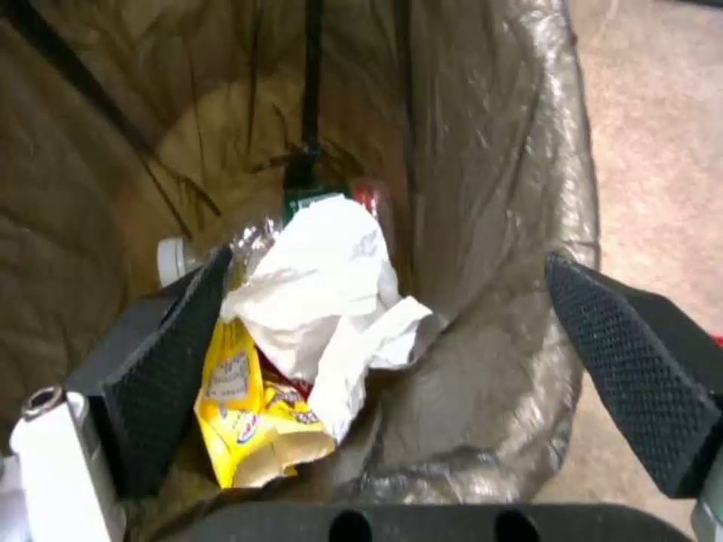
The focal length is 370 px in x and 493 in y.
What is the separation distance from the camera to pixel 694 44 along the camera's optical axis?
64.3cm

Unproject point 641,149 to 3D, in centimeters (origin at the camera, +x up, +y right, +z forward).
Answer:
(13.3, 40.5, 52.3)

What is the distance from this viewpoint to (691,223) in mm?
446

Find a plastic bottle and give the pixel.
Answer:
(178, 260)

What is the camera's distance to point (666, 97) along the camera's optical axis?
0.576 meters

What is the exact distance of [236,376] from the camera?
0.230 m

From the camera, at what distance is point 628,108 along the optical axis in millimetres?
574

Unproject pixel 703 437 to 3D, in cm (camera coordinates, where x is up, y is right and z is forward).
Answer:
(-2.4, 6.4, 6.8)

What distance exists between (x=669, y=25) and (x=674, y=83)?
166mm

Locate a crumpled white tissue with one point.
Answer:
(324, 285)

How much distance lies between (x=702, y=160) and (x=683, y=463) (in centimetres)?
60.7

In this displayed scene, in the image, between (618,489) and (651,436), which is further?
(618,489)

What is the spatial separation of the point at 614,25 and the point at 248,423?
861mm

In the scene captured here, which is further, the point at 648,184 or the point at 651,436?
the point at 648,184

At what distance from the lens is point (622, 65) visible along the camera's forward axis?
0.633 meters

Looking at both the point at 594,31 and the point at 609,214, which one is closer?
the point at 609,214

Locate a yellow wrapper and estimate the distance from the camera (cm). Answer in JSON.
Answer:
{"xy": [240, 406], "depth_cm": 21.9}

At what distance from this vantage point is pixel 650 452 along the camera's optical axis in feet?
0.260

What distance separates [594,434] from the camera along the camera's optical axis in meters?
0.337

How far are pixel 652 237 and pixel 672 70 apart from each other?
32.9 centimetres
